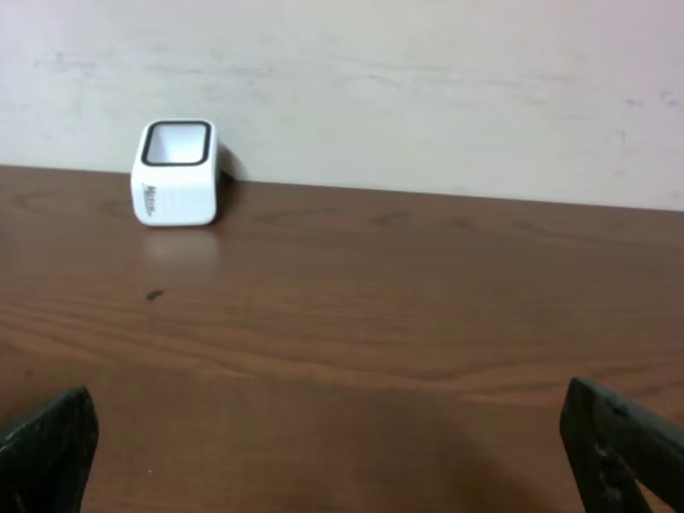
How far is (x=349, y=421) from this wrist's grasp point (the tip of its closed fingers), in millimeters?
209

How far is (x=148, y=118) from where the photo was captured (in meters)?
0.582

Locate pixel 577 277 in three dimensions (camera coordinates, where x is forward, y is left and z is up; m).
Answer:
(0.449, -0.224, -0.020)

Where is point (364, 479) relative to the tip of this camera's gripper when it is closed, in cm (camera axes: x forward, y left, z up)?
(16.4, -1.7, -9.0)

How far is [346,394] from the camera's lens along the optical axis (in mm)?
310

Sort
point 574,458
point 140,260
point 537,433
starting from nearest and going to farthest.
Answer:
1. point 574,458
2. point 537,433
3. point 140,260

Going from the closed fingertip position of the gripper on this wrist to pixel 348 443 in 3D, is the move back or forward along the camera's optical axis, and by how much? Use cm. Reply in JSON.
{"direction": "forward", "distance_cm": 18.3}

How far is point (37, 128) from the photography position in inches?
23.64

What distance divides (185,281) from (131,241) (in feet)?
0.330

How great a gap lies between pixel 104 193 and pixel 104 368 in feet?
1.051

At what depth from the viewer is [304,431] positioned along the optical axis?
11.17 inches

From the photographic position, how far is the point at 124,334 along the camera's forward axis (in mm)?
348

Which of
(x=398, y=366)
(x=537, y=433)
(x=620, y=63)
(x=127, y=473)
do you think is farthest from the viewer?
(x=620, y=63)

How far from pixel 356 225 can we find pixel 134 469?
0.333 metres

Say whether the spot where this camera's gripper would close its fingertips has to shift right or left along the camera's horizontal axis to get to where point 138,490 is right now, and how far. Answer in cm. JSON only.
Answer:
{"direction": "left", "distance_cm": 10.6}

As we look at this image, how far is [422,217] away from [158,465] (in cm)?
38.4

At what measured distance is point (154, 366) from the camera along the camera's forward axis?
0.321 meters

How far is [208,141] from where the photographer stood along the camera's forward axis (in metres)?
0.509

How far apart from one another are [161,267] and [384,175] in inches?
11.89

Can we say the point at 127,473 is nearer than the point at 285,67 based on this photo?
Yes

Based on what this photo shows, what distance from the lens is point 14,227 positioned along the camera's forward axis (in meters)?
0.480

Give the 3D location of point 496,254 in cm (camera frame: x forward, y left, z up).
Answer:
(47.9, -15.7, 0.2)

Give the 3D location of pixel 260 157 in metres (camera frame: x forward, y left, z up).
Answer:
(0.598, 0.107, 0.129)

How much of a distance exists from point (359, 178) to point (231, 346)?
0.326m

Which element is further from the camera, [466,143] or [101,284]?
[466,143]

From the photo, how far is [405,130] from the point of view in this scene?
1.852 ft
